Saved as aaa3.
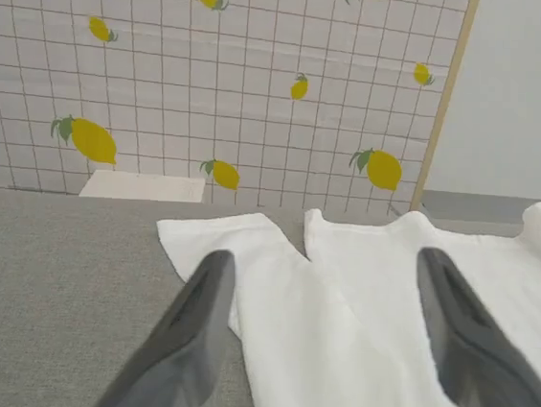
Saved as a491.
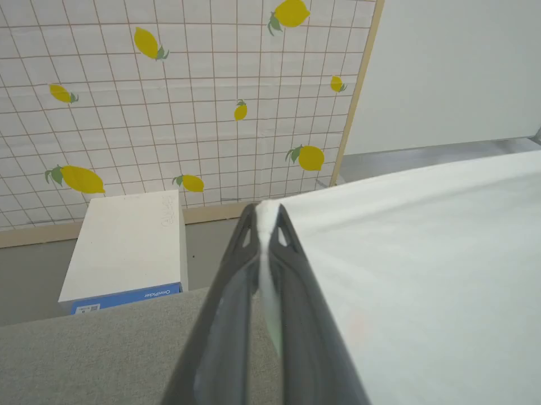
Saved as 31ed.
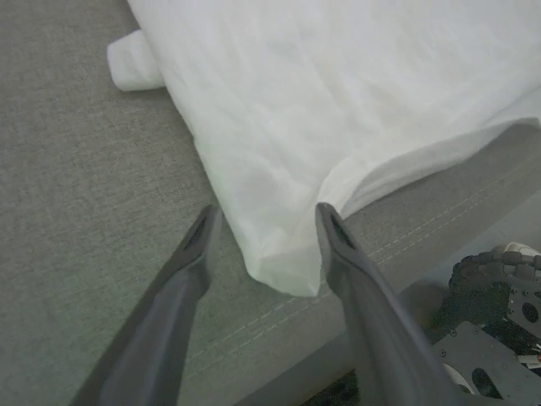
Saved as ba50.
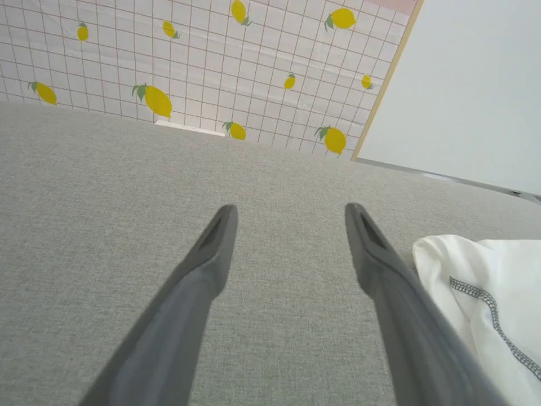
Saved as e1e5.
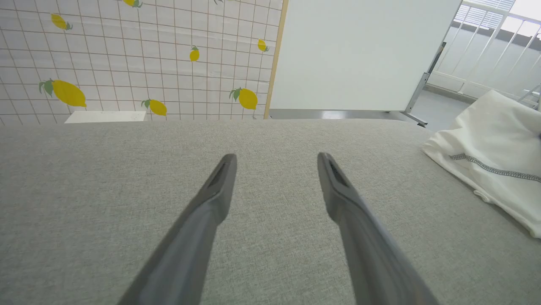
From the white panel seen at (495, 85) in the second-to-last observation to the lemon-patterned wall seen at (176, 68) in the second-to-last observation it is 1.180 meters.
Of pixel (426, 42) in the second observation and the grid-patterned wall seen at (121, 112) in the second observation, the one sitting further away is pixel (426, 42) in the second observation.
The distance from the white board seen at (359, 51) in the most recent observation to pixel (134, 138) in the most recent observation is 1.181 meters.
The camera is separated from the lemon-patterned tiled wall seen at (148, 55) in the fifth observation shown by 0.656 meters.
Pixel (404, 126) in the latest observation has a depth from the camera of 0.502 meters.
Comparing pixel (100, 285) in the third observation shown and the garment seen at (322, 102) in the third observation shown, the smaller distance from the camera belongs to pixel (100, 285) in the third observation shown.
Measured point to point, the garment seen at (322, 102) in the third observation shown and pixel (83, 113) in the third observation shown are 0.120 meters apart.
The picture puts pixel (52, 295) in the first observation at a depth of 0.338 meters.
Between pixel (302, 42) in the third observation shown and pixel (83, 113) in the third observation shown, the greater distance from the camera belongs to pixel (302, 42) in the third observation shown.
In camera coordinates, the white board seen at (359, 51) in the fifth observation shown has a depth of 1.102 meters.
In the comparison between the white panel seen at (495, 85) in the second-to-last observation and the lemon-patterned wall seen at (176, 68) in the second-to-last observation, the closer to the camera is the lemon-patterned wall.
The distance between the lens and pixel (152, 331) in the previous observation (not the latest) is 0.063 meters.
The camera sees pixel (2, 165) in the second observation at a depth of 0.563 meters.
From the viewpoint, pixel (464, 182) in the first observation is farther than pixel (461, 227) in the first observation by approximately 0.707 meters.
